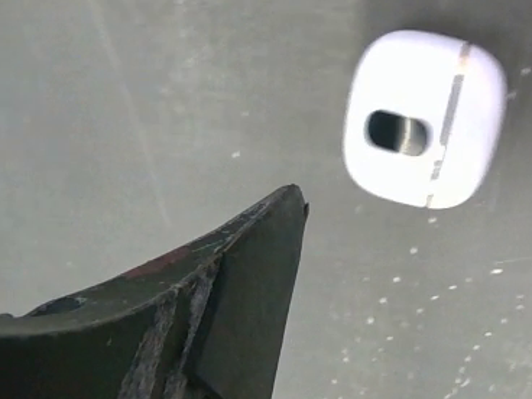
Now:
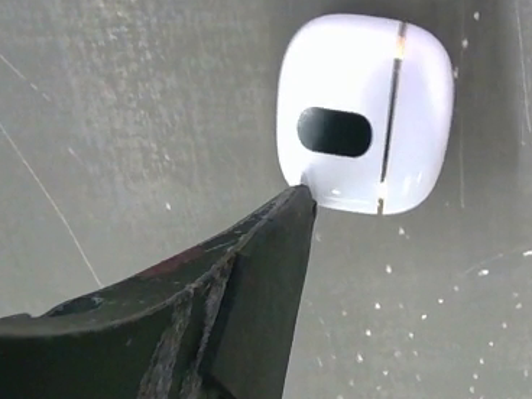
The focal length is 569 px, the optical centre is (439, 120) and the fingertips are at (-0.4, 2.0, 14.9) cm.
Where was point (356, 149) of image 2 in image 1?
[413, 150]
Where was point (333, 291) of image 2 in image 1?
[360, 258]
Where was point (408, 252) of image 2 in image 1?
[434, 240]
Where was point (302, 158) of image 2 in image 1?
[365, 148]
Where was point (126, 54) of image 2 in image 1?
[230, 19]
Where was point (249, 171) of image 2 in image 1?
[313, 139]
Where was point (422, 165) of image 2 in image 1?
[468, 172]
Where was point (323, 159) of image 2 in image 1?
[382, 153]
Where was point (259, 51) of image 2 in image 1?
[345, 40]
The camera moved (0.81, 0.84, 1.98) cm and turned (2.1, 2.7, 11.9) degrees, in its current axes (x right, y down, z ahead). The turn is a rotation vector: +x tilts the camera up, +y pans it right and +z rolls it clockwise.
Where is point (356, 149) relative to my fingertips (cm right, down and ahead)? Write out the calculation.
In image 1: (413, 150)
Lens distortion: small
With the camera's turn undone = (413, 150) rotated by (-2.1, -2.7, -11.9) degrees = (395, 178)
Disparity in x = 395 - 356 = 39 px
Pixels from centre = 395 - 439 = -44 px
Depth = (focal length × move right - pixels from centre × move ahead) / disparity = (569 × 0.81 - (-44) × 1.98) / 39 = (460.89 - (-87.12)) / 39 = 548.01 / 39 = 14.1 cm
Right of the camera = (x - centre x) × depth / focal length = (356 - 439) × 14.1 / 569 = -2.1 cm
Down from the camera = (y - centre y) × depth / focal length = (149 - 120) × 14.1 / 569 = 0.7 cm
From the fingertips = (right, down, depth) - fingertips = (-2.1, 0.7, 14.1) - (-0.4, 2.0, 14.9) = (-1.7, -1.3, -0.8) cm
Would the fingertips close on that exact spot? maybe
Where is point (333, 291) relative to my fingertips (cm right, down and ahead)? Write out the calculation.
In image 1: (360, 258)
Lens distortion: small
With the camera's turn undone = (360, 258) rotated by (-2.1, -2.7, -11.9) degrees = (365, 298)
Disparity in x = 365 - 333 = 32 px
Pixels from centre = 365 - 439 = -74 px
Depth = (focal length × move right - pixels from centre × move ahead) / disparity = (569 × 0.81 - (-74) × 1.98) / 32 = (460.89 - (-146.52)) / 32 = 607.41 / 32 = 19.0 cm
Right of the camera = (x - centre x) × depth / focal length = (333 - 439) × 19.0 / 569 = -3.5 cm
Down from the camera = (y - centre y) × depth / focal length = (291 - 120) × 19.0 / 569 = 5.7 cm
From the fingertips = (right, down, depth) - fingertips = (-3.5, 5.7, 19.0) - (-0.4, 2.0, 14.9) = (-3.1, 3.7, 4.1) cm
Would the fingertips close on that exact spot? no
